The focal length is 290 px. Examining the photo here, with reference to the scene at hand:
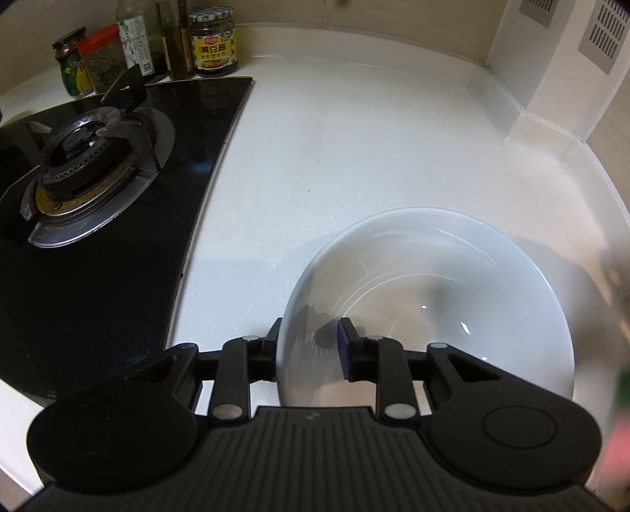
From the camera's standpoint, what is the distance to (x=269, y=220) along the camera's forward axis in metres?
0.22

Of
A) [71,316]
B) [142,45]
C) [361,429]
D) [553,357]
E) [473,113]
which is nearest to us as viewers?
[361,429]

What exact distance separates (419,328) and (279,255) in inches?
4.26

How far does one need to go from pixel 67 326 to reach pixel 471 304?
0.28m

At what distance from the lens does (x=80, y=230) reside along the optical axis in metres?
0.19

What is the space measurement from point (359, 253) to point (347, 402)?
0.09 meters

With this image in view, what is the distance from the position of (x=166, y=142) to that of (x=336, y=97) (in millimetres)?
207

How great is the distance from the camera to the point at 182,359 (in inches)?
3.13

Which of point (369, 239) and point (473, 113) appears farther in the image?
point (473, 113)

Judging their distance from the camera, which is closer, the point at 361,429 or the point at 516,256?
the point at 361,429

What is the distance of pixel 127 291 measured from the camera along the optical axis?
17.6 cm

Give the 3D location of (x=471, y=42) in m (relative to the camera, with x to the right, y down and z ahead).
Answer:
(0.250, -0.345, 0.327)

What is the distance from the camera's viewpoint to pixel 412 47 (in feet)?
1.15

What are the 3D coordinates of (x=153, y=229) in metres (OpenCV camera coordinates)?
(-0.126, -0.022, 0.203)

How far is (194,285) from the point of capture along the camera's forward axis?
0.624 ft

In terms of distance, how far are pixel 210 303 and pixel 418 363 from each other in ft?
0.47

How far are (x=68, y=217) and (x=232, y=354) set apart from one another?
22.8 cm

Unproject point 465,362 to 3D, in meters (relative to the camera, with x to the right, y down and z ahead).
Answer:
(0.046, 0.032, 0.077)

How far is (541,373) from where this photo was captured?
0.12m

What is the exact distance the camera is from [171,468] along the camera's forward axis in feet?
0.13

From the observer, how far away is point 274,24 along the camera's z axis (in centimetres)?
33.6

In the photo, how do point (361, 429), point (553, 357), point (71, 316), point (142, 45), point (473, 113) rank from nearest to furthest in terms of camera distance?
point (361, 429), point (553, 357), point (71, 316), point (142, 45), point (473, 113)

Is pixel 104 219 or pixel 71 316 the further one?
pixel 104 219
